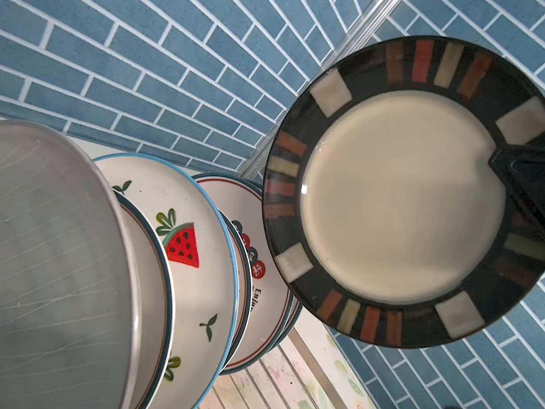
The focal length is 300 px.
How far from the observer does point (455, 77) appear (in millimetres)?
228

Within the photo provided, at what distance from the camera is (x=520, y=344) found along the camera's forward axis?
49.9cm

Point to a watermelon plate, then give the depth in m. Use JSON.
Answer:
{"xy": [193, 277], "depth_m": 0.224}

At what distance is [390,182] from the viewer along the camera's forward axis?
25.1 cm

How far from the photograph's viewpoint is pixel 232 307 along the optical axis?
0.20 m

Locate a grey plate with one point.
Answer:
(6, 259)

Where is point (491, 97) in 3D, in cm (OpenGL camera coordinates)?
(16.2, 7.2, -21.8)

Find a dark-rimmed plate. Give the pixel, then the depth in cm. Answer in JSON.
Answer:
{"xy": [399, 191], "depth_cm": 24.8}

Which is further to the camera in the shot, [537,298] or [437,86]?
[537,298]

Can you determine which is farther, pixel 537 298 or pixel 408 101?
pixel 537 298

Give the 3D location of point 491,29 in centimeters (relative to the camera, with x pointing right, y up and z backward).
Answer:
(42.5, 31.0, -59.1)

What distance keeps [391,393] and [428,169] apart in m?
0.59

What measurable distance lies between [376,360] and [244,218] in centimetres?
53.2

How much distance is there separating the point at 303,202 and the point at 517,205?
6.60 inches

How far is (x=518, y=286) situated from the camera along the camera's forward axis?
0.646 feet

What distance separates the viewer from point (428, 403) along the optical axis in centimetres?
56.8

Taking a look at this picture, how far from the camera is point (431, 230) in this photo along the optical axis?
237 mm

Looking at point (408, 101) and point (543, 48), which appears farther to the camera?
point (543, 48)

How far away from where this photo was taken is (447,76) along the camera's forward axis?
230 millimetres

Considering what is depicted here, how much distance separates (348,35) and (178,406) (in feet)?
2.48
